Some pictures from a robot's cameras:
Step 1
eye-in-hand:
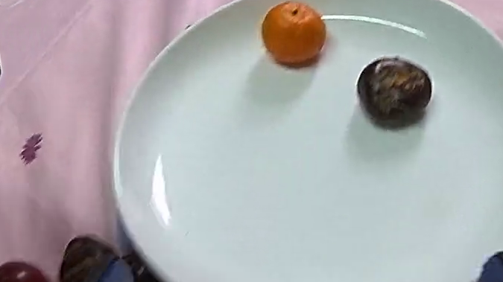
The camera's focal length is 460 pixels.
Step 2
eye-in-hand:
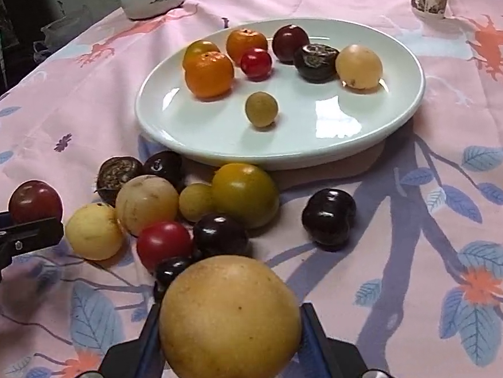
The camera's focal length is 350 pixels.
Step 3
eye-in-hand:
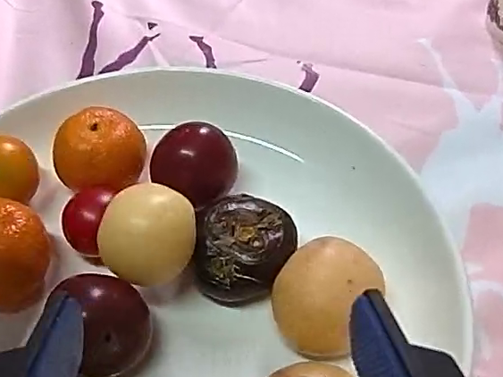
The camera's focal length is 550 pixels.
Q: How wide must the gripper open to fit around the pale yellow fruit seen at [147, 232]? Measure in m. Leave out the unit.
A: 0.037
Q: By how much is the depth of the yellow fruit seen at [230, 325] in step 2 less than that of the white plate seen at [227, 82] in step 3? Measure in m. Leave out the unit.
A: 0.179
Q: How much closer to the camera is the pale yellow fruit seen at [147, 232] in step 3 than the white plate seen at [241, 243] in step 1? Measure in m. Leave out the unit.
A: 0.046
